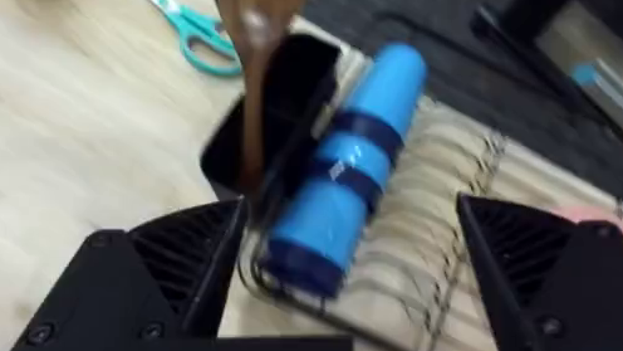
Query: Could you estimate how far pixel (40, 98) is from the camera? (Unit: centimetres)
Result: 46.5
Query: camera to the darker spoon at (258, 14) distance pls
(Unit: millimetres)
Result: 329
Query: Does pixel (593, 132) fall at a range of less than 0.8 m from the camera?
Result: no
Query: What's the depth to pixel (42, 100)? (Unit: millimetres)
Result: 465
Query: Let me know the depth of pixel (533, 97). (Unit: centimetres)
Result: 162.3
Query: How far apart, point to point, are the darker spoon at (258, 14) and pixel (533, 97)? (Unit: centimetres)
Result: 155.8
